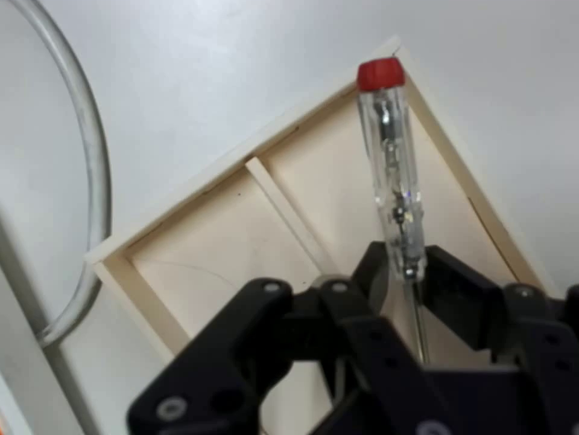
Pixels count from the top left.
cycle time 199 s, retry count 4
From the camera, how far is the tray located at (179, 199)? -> 22.5 cm, roughly.
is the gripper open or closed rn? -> It's closed on the screwdriver's shaft end.
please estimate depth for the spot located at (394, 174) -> About 15.7 cm.
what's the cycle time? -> 199 s
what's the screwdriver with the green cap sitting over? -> The screwdriver's cap is red, not green, and it's over a pale wooden box with a divider.
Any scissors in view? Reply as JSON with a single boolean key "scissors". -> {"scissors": false}
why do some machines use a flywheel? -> A flywheel stores rotational energy and smooths out changes in speed.
